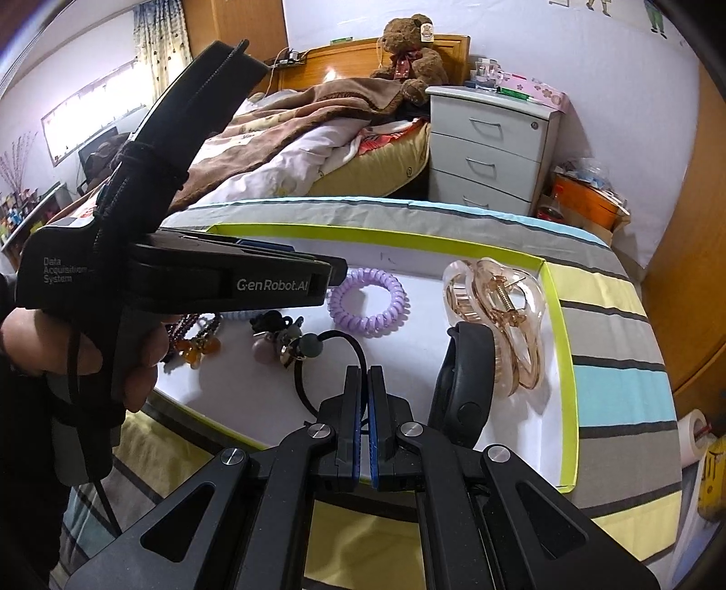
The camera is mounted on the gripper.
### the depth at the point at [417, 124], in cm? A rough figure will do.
Roughly 82 cm

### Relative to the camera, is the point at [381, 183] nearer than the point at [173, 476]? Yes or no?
No

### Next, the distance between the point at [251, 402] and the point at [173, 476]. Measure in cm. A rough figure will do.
Roughly 7 cm

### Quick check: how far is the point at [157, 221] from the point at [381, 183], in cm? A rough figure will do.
Roughly 82 cm

